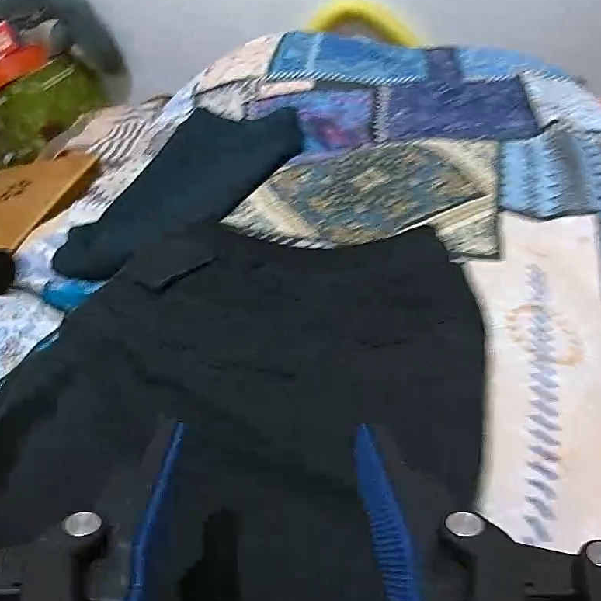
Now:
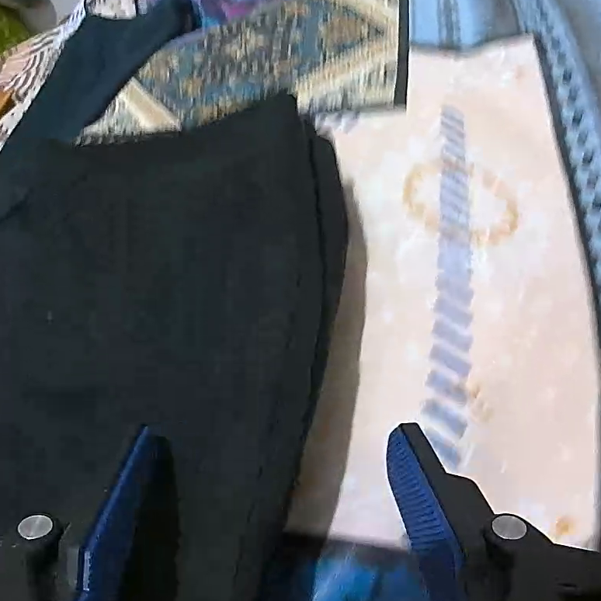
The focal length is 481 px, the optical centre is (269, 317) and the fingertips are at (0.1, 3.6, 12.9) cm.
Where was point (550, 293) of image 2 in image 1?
[599, 403]
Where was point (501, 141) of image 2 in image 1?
[570, 294]
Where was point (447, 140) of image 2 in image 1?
[533, 289]
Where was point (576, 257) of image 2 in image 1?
out of view
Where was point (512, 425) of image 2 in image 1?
[576, 483]
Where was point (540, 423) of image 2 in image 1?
[592, 485]
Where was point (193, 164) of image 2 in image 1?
[355, 272]
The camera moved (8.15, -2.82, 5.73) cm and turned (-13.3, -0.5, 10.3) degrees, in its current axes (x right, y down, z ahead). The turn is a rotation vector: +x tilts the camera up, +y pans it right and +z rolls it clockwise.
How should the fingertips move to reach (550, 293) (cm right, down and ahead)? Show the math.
Same point in image 1: (599, 403)
Lens distortion: too large to triangulate
Depth ≈ 16.7 cm
Right of the camera ≈ 11.2 cm
Down from the camera ≈ -0.9 cm
Offset = (right, down, depth) - fingertips = (11.2, -0.9, 16.7) - (0.1, 3.6, 12.9) = (11.1, -4.5, 3.8) cm
Between the fingers? no
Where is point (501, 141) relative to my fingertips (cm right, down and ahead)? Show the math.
Same point in image 1: (570, 294)
Lens distortion: too large to triangulate
Depth ≈ 22.3 cm
Right of the camera ≈ 12.5 cm
Down from the camera ≈ -9.4 cm
Offset = (right, down, depth) - fingertips = (12.5, -9.4, 22.3) - (0.1, 3.6, 12.9) = (12.4, -13.0, 9.4) cm
Between the fingers? no
